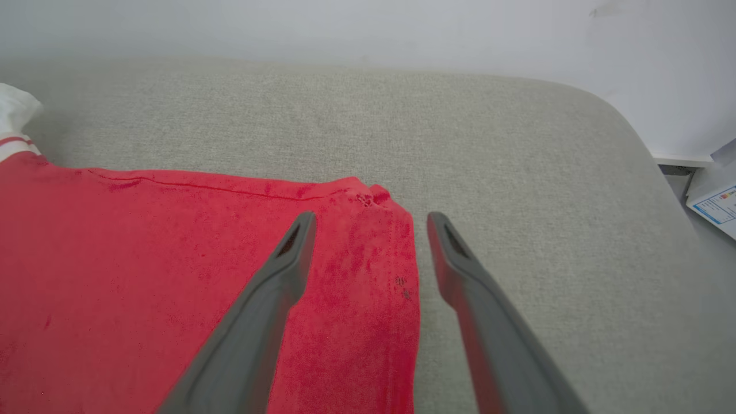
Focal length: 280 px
| more remote of the spot at (483, 81) and the spot at (247, 126) | the spot at (483, 81) |
| which farther the spot at (399, 152) vs the spot at (401, 391) | the spot at (399, 152) |
| farther target (the spot at (577, 273), the spot at (566, 355)) | the spot at (577, 273) |
| camera-to-spot at (202, 198) distance | 203 millimeters |
| Distance (the spot at (577, 273), the spot at (483, 81)) | 227 millimeters |
